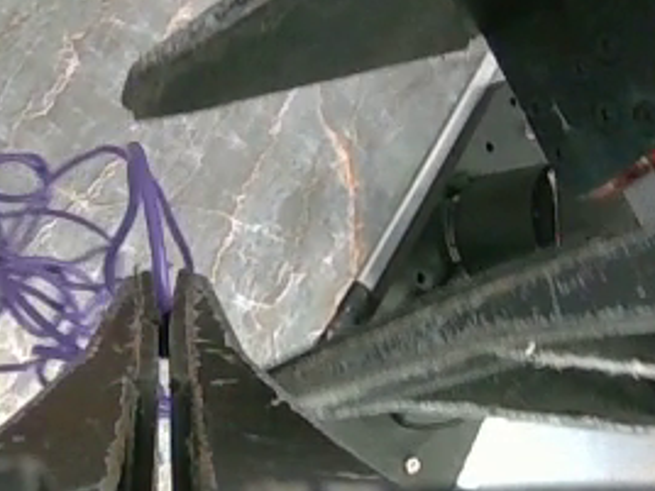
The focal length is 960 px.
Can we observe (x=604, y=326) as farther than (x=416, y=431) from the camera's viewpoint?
No

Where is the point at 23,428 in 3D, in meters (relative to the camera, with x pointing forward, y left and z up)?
(0.086, 0.028, -0.017)

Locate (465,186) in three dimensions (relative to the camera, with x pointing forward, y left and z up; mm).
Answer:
(540, -73, 33)

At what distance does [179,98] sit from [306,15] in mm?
26

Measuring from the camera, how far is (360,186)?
50.8 centimetres

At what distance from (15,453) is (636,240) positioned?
0.273 feet

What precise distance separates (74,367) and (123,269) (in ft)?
1.025

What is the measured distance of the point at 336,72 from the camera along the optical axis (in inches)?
7.07

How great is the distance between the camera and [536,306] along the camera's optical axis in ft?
0.428

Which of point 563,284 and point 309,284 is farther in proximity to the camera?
point 309,284

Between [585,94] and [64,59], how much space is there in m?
0.274

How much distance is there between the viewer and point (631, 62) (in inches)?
6.67

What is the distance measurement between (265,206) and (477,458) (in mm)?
187

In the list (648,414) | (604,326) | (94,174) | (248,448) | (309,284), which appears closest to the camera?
(248,448)

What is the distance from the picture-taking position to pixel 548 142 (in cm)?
19.1

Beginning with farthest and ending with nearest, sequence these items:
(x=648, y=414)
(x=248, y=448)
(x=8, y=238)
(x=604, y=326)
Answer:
1. (x=8, y=238)
2. (x=648, y=414)
3. (x=604, y=326)
4. (x=248, y=448)

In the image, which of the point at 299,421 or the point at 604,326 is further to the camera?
the point at 604,326

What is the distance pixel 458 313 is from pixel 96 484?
7.1cm

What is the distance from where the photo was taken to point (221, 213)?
0.446 meters

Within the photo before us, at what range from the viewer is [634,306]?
127mm

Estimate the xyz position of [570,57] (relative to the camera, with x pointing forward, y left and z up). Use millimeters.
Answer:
(180, -44, 35)

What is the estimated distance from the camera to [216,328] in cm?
12.0

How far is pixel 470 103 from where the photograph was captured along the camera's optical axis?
577mm
